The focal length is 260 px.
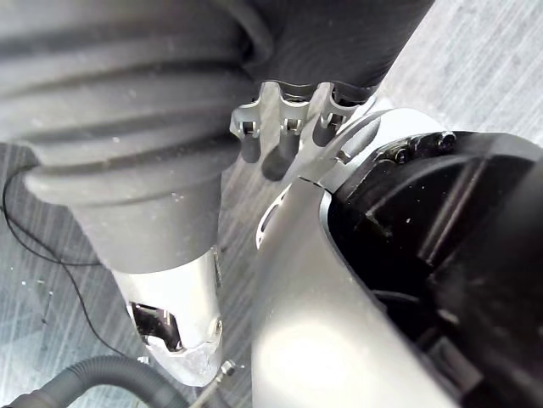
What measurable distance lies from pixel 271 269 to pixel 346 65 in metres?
0.071

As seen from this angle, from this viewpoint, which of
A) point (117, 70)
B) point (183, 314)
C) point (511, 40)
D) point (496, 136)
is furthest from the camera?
point (511, 40)

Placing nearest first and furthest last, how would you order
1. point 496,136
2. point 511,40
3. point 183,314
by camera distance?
point 183,314, point 496,136, point 511,40

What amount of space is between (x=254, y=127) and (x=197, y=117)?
98 millimetres

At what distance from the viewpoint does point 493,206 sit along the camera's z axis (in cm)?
11.6

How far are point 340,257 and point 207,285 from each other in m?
0.038

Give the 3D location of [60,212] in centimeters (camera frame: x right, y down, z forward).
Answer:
(-54.5, -0.6, 68.1)

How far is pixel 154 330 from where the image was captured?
69 mm

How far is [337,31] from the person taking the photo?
6.3cm

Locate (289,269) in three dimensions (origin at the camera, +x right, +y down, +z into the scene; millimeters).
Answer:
(8, 17, 82)

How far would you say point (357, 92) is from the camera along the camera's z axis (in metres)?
0.097

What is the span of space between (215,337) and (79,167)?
5.8 centimetres

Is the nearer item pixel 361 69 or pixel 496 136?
pixel 361 69

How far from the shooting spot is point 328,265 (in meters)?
0.068

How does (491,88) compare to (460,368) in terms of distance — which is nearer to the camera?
(460,368)

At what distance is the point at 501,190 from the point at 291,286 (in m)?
0.119

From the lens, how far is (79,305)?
77.9 cm

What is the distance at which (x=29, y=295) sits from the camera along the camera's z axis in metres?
0.786

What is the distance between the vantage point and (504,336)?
7.0 centimetres

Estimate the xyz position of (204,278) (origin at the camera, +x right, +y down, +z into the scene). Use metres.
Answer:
(-0.015, 0.016, 0.064)

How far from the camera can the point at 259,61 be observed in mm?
64

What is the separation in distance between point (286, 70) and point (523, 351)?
100mm

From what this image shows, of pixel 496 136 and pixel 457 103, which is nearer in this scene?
pixel 496 136
